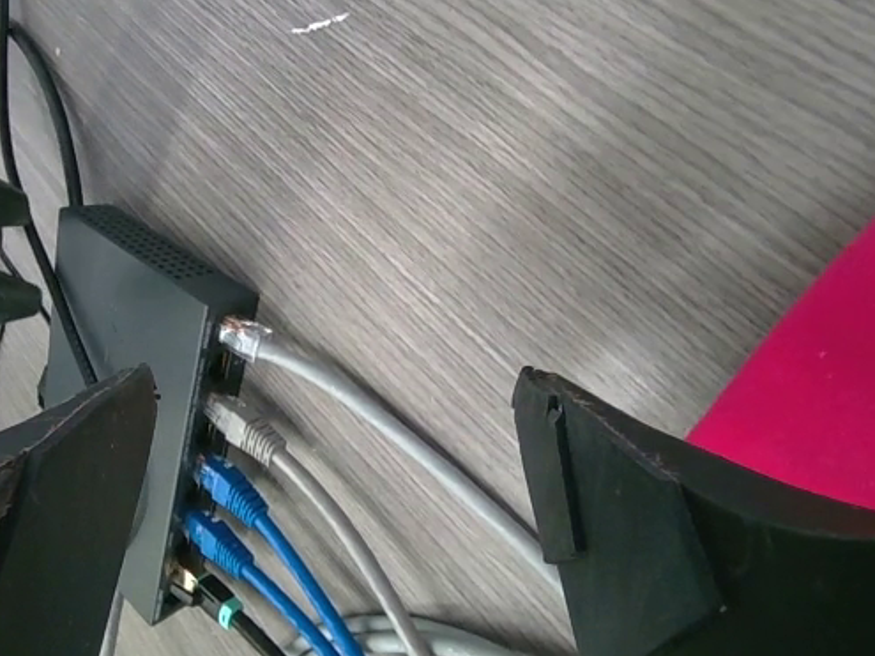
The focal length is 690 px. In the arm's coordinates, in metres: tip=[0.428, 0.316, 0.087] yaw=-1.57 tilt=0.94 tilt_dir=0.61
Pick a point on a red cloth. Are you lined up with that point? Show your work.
Red cloth: at (814, 414)
Going straight down, the gripper lands at: (481, 339)
Gap right in the image ≈ 0.083 m
Gap up in the image ≈ -0.002 m
Image right, in the arm's axes = (cos(yaw), sin(yaw)) = (cos(-1.57), sin(-1.57)) = (0.001, -1.000)
Image up, in the arm's axes = (-sin(yaw), cos(yaw)) = (1.000, 0.001)
Move = gap right × image right + gap up × image up = 0.083 × (0.001, -1.000) + (-0.002) × (1.000, 0.001) = (-0.002, -0.083) m
Target = tip + move = (0.428, 0.316) + (-0.002, -0.083) = (0.426, 0.233) m
Distance to move = √((-0.002)² + (-0.083)²) = 0.083 m
Lined up (within 0.02 m)? 0.083 ≥ 0.02, so no
